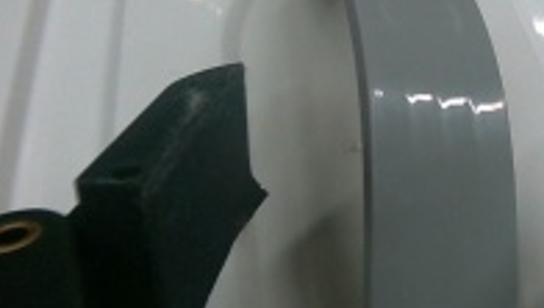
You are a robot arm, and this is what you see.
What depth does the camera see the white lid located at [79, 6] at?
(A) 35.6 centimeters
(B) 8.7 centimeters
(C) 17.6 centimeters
C
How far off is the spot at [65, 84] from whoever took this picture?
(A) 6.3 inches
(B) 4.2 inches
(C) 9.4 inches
A
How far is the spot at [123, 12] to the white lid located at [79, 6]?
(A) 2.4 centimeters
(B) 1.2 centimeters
B
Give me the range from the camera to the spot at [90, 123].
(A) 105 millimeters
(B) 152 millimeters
B
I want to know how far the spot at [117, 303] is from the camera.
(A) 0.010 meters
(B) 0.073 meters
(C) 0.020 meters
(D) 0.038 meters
B
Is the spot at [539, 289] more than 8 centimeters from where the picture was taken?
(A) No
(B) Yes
B
